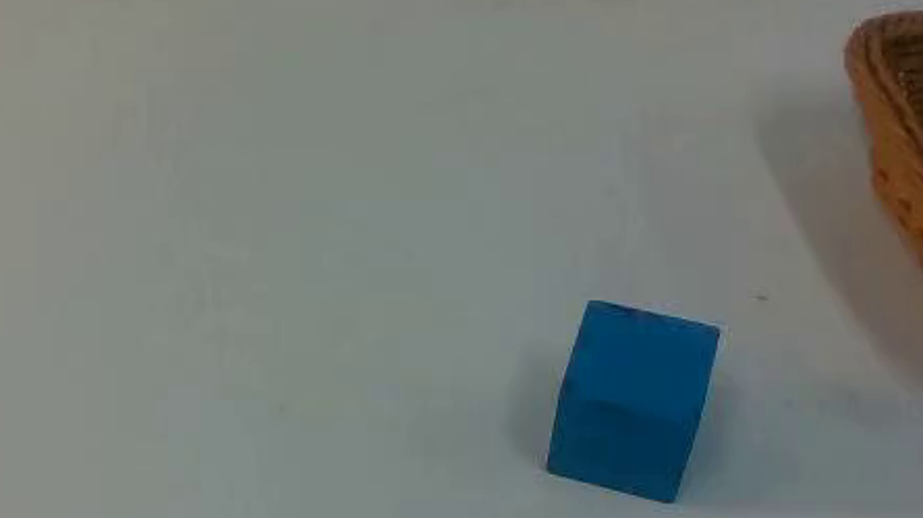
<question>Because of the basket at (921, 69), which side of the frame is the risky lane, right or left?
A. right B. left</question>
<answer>A.</answer>
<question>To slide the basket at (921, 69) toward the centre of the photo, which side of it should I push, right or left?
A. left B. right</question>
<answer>B.</answer>
